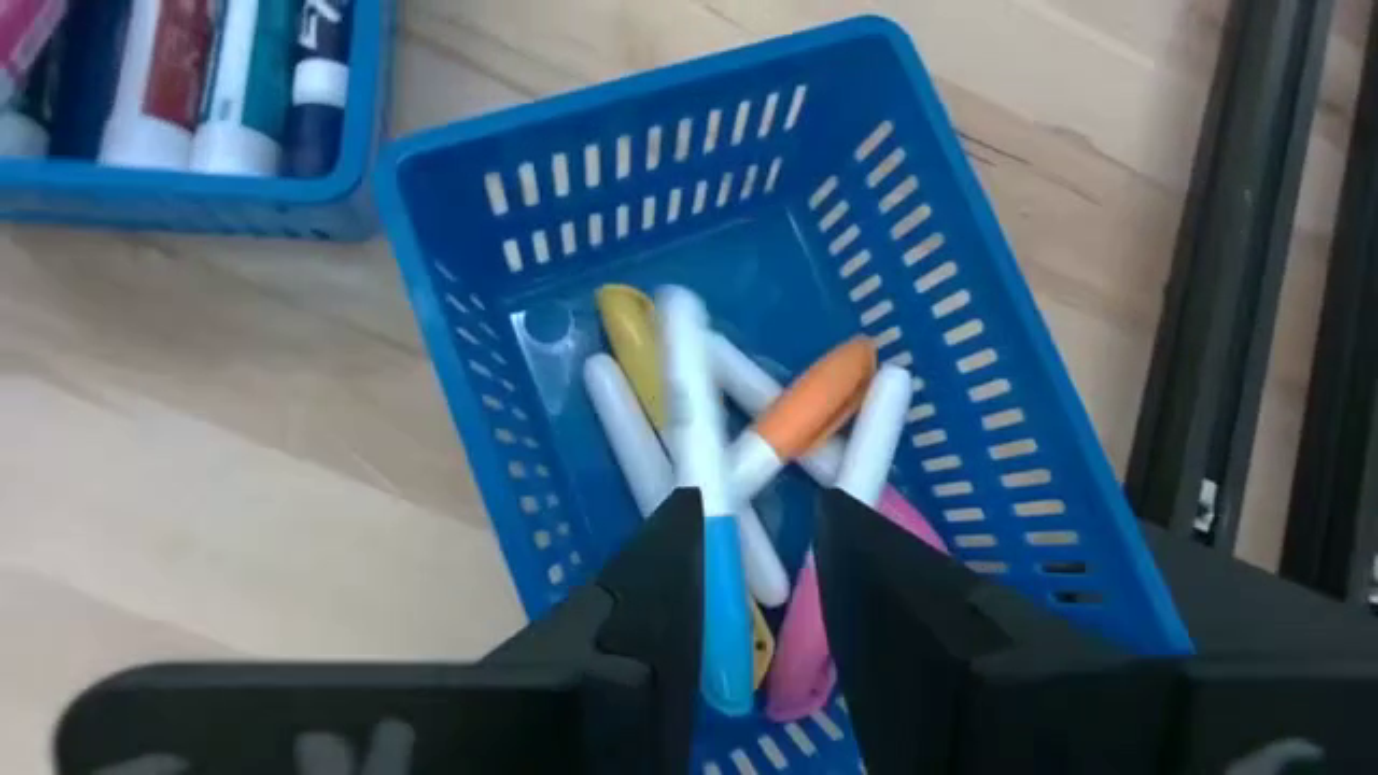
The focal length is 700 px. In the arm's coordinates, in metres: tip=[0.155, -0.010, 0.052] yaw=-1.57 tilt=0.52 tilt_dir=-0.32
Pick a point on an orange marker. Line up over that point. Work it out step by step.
Orange marker: pixel (806, 416)
Going straight down, the gripper lands at: (707, 505)
Error right in the image ≈ 0.025 m
Error up in the image ≈ 0.020 m
Image right, in the arm's axes = (cos(yaw), sin(yaw)) = (cos(-1.57), sin(-1.57)) = (0.001, -1.000)
Image up, in the arm's axes = (-sin(yaw), cos(yaw)) = (1.000, 0.001)
Move = error right × image right + error up × image up = 0.025 × (0.001, -1.000) + 0.020 × (1.000, 0.001) = (0.020, -0.025) m
Goal = tip + move = (0.155, -0.010) + (0.020, -0.025) = (0.175, -0.035) m
Length of the move = √(0.020² + (-0.025)²) = 0.032 m
Lined up to begin with (within 0.02 m)? 0.032 ≥ 0.02, so no
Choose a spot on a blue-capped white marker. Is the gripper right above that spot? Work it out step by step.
Blue-capped white marker: pixel (696, 433)
Going straight down, the gripper lands at: (707, 505)
Error right in the image ≈ -0.002 m
Error up in the image ≈ 0.015 m
Image right, in the arm's axes = (cos(yaw), sin(yaw)) = (cos(-1.57), sin(-1.57)) = (0.001, -1.000)
Image up, in the arm's axes = (-sin(yaw), cos(yaw)) = (1.000, 0.001)
Move = error right × image right + error up × image up = -0.002 × (0.001, -1.000) + 0.015 × (1.000, 0.001) = (0.015, 0.002) m
Goal = tip + move = (0.155, -0.010) + (0.015, 0.002) = (0.170, -0.008) m
Length of the move = √(0.015² + 0.002²) = 0.015 m
Lined up (within 0.02 m)? 0.015 < 0.02, so yes
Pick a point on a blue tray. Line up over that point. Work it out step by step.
Blue tray: pixel (754, 175)
Going straight down, the gripper lands at: (707, 505)
Error right in the image ≈ 0.016 m
Error up in the image ≈ 0.083 m
Image right, in the arm's axes = (cos(yaw), sin(yaw)) = (cos(-1.57), sin(-1.57)) = (0.001, -1.000)
Image up, in the arm's axes = (-sin(yaw), cos(yaw)) = (1.000, 0.001)
Move = error right × image right + error up × image up = 0.016 × (0.001, -1.000) + 0.083 × (1.000, 0.001) = (0.083, -0.016) m
Goal = tip + move = (0.155, -0.010) + (0.083, -0.016) = (0.238, -0.026) m
Length of the move = √(0.083² + (-0.016)²) = 0.085 m
Lined up to begin with (within 0.02 m)? 0.085 ≥ 0.02, so no
